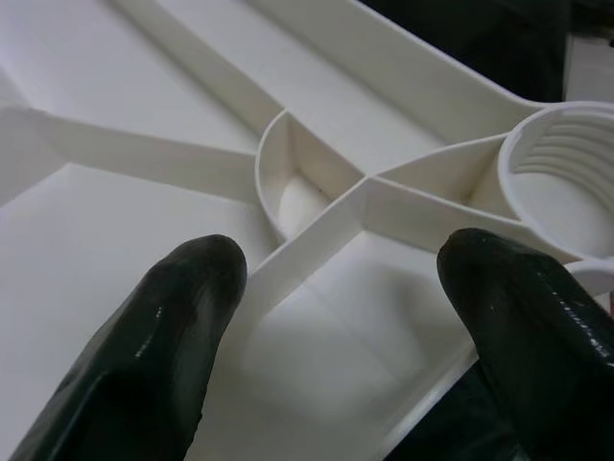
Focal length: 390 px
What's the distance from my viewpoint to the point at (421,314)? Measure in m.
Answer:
0.115
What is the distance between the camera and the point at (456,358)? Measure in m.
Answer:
0.097
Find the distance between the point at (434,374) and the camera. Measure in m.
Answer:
0.105
